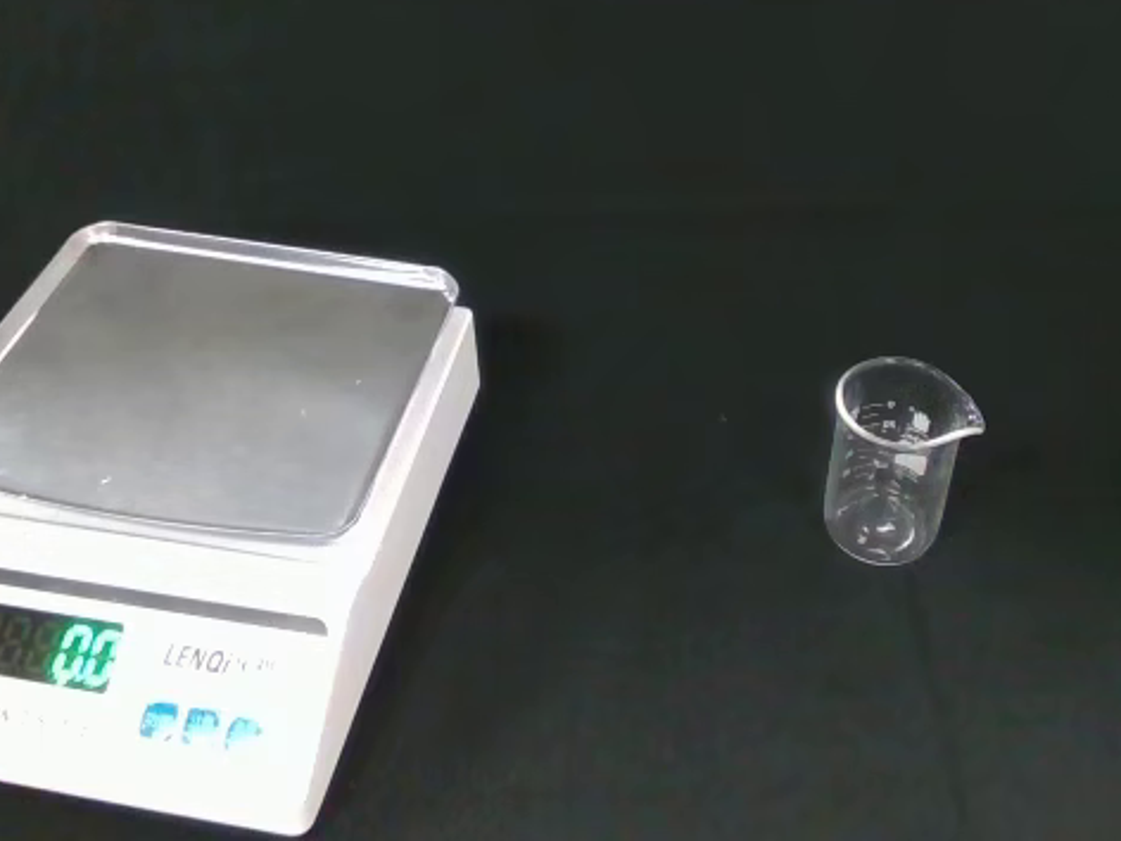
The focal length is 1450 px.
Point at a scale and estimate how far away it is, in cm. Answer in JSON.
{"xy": [167, 521], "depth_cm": 55.2}
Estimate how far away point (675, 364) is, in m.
0.716
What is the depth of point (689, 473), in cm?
66.1
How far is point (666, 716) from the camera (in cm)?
56.6
